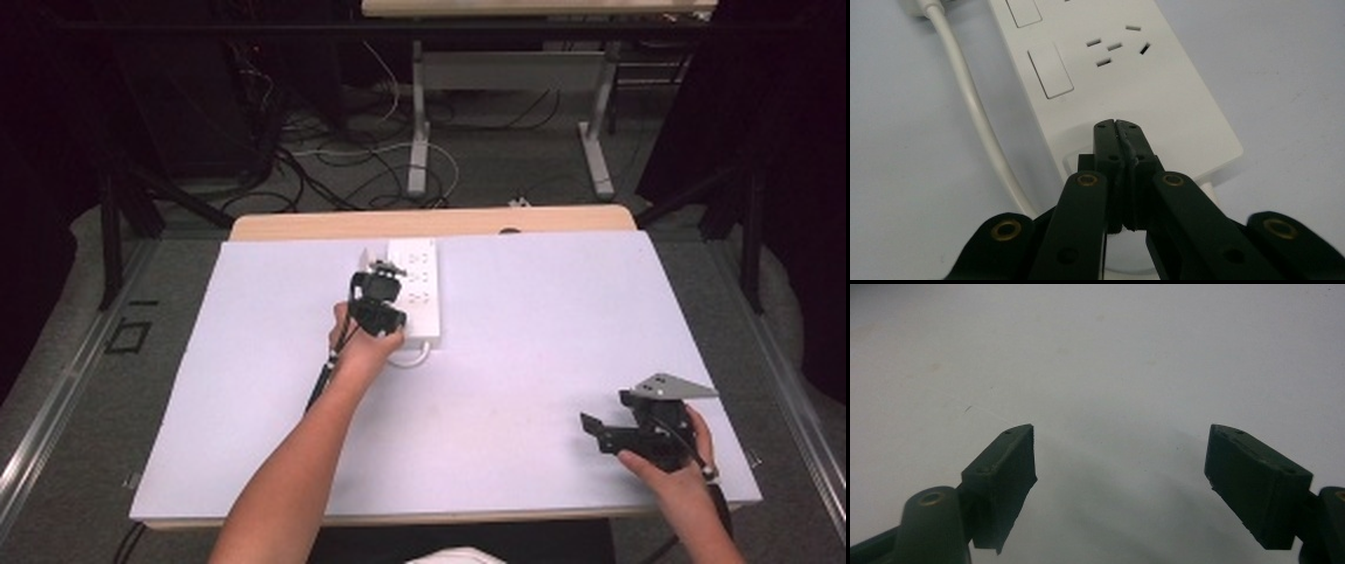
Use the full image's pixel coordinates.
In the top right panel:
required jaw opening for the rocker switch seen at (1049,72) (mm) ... 14
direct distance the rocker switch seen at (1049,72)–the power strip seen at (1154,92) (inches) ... 2.1
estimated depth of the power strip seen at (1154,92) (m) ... 0.126
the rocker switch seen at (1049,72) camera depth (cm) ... 12.6
